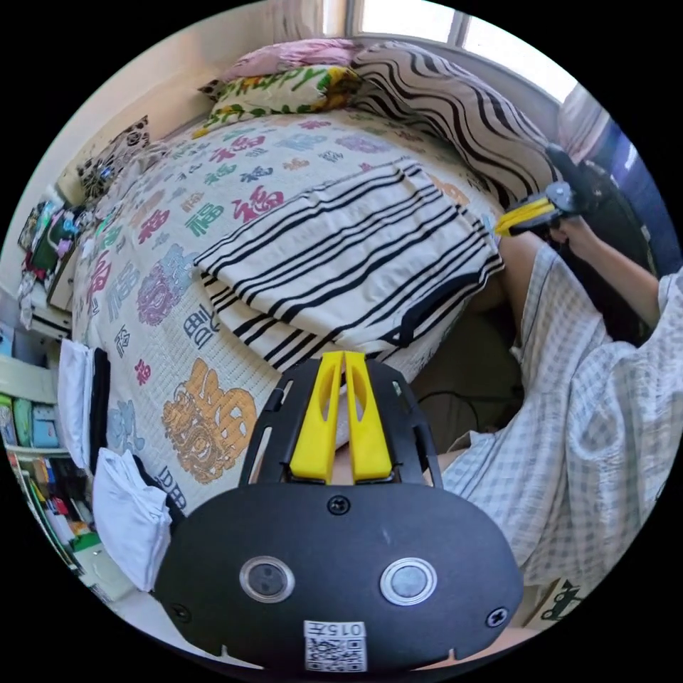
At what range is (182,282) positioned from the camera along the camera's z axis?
1.152 ft

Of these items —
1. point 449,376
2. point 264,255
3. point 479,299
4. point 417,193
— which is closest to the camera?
point 264,255

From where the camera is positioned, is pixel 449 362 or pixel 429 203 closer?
pixel 429 203

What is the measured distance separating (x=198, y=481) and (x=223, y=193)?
0.731 metres

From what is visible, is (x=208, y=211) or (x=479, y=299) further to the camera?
(x=479, y=299)

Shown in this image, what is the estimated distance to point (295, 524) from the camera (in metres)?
0.040

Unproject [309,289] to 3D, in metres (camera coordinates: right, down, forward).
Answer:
(-0.064, -0.105, 0.339)

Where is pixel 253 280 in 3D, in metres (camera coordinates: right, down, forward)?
(-0.166, -0.123, 0.327)

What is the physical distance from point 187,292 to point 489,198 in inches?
37.22

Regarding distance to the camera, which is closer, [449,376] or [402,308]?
[402,308]

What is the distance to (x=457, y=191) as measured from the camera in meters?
0.448

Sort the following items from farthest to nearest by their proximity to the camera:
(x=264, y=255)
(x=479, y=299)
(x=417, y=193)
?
(x=479, y=299) → (x=417, y=193) → (x=264, y=255)

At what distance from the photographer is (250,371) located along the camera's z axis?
331 millimetres

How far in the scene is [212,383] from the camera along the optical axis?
12.66 inches

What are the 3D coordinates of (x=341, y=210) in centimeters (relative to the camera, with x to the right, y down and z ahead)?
(-0.9, -30.3, 37.9)

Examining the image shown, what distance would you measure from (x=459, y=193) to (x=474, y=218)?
5.75 inches

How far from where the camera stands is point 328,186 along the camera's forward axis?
398 mm

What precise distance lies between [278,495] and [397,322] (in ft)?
1.070

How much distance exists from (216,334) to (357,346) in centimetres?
27.1

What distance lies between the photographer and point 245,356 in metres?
0.335

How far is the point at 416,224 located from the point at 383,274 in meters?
0.171

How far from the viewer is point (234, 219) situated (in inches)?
15.30

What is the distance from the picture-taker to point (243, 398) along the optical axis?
320mm
